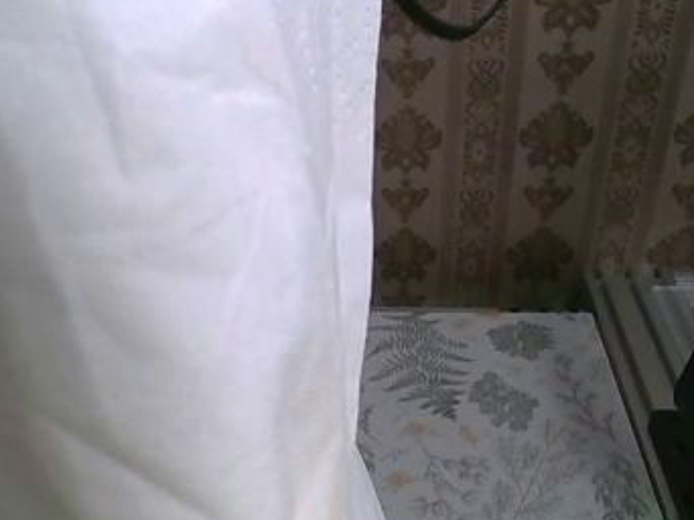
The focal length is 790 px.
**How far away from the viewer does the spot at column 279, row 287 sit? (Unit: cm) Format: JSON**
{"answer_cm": 6.3}

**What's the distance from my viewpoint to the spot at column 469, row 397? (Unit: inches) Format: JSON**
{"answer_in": 28.2}

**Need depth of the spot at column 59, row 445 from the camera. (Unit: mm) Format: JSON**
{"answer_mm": 51}

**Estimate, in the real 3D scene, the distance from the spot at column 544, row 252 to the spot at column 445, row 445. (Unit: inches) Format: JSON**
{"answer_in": 10.9}

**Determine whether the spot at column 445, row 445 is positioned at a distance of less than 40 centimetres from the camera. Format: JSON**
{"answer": false}

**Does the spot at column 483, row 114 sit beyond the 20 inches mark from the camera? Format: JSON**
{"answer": true}

